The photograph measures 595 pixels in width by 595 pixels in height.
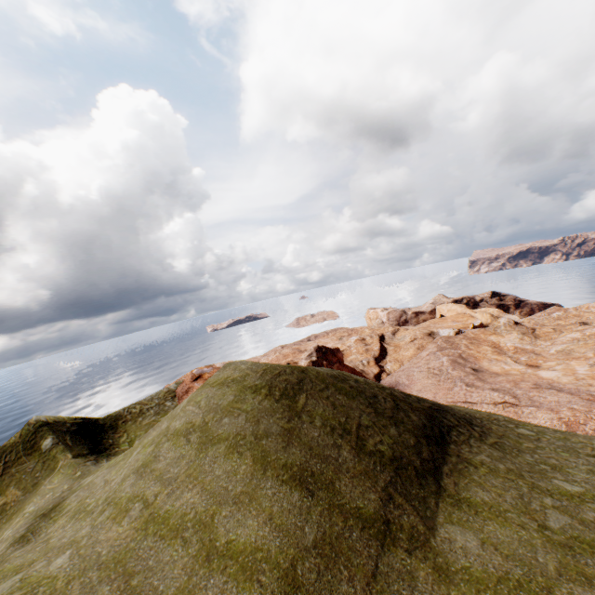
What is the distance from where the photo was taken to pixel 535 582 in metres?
8.23

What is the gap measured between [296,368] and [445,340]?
37.4 m

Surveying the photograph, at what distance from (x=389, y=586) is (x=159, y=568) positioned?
656 centimetres

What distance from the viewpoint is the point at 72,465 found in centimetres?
2164

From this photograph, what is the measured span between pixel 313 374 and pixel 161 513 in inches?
365

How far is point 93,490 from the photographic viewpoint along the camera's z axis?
14984mm

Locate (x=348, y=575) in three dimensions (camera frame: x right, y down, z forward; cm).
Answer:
(140, 770, 823)

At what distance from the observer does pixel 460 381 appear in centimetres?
3275

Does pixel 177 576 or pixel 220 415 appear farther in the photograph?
pixel 220 415

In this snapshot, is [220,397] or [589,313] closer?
[220,397]

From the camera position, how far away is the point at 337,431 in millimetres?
13133

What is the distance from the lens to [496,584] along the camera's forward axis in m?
8.20

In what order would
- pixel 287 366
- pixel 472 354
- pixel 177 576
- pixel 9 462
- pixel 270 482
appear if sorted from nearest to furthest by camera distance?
1. pixel 177 576
2. pixel 270 482
3. pixel 287 366
4. pixel 9 462
5. pixel 472 354

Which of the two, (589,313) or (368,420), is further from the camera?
(589,313)

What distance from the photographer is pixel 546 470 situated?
14070 mm

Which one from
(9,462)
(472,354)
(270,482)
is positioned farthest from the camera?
(472,354)

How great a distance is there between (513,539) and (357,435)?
587 cm

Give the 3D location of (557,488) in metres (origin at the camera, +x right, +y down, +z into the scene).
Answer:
(10.90, 8.02, 12.48)

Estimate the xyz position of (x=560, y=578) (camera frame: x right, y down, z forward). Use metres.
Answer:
(7.38, 7.90, 8.36)

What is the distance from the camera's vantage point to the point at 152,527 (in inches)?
398

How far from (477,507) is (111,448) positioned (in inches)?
1090

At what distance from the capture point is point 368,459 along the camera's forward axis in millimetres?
12078

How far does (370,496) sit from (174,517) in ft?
22.4
